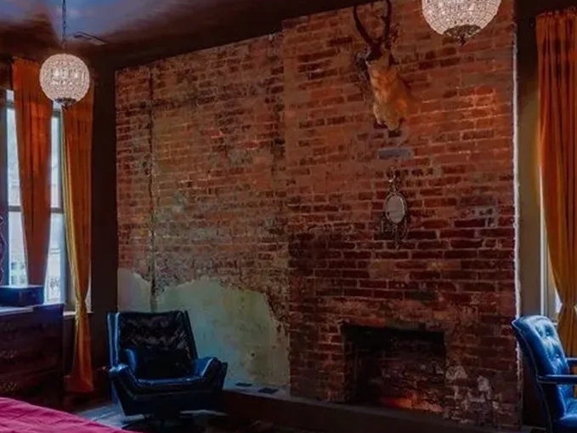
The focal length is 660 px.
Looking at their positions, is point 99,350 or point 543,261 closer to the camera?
point 543,261

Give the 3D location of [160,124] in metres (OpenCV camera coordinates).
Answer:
(-1.18, -0.84, 5.97)

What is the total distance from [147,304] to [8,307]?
1.53 m

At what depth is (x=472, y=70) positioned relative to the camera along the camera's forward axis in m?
4.48

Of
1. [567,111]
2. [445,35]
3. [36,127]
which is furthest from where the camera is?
[36,127]

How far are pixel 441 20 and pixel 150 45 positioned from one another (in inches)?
127

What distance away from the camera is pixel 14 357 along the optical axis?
461cm

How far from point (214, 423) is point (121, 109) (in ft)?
10.1

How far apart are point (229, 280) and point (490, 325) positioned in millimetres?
2155

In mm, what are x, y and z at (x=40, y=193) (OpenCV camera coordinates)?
(-2086, -195, 5327)

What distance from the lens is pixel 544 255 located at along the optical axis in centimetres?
450

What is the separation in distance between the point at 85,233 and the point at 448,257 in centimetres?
315

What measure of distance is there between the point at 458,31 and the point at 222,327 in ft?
11.1

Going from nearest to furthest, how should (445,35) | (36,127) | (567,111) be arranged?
(445,35) → (567,111) → (36,127)

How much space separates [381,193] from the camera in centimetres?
476

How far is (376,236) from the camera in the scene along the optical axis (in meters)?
4.76

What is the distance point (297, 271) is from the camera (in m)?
5.07

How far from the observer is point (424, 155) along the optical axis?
4.62 metres

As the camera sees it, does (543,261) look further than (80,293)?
No

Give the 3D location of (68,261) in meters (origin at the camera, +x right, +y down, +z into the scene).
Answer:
(-2.00, 0.41, 5.78)

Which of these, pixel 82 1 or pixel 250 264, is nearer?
pixel 82 1

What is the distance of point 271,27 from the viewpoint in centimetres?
534

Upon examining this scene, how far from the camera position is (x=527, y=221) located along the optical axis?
179 inches
